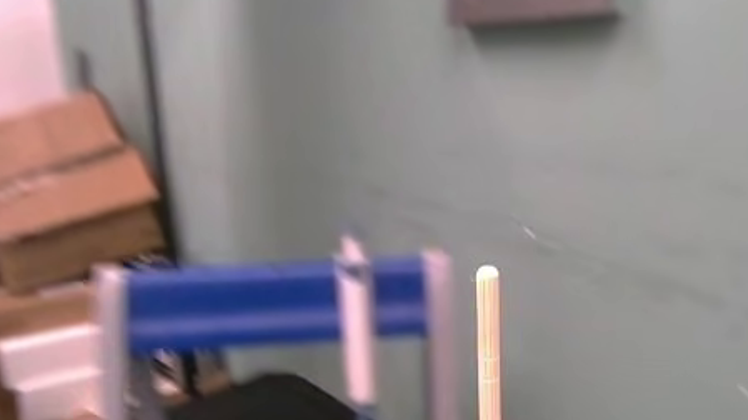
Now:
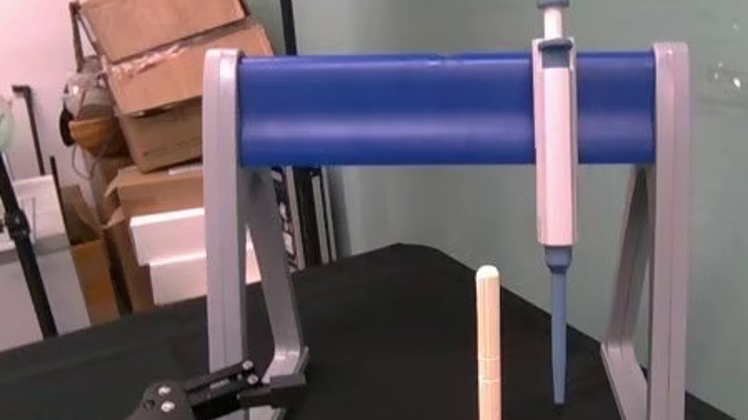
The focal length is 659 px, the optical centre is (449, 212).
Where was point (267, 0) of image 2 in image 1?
[141, 124]
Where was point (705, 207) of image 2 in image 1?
[514, 326]
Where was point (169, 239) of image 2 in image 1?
[38, 363]
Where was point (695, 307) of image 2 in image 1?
[515, 407]
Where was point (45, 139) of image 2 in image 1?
out of view
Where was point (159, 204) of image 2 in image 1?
[28, 327]
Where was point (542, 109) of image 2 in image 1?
[347, 306]
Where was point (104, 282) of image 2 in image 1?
out of view
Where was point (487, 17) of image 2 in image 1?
[340, 163]
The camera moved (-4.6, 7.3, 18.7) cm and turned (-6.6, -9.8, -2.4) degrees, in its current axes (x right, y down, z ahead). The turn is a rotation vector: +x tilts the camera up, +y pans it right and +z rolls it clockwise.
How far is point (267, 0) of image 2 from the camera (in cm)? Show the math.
In image 1: (141, 124)
Lens distortion: small
Without the rotation = (141, 124) rotated by (6.6, 9.8, 2.4) degrees = (269, 43)
Parallax in y = 43 - 0 = 43 px
Pixels from centre = 43 - 212 = -169 px
Depth = (focal length · move down - pixels from centre · move ahead) / parallax = (659 · 7.3 - (-169) · 18.7) / 43 = (4810.7 - (-3160.3)) / 43 = 7971 / 43 = 185.4 cm
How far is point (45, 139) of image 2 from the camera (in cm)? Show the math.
In image 1: out of view, so can't triangulate
Estimated depth ≈ 225.6 cm
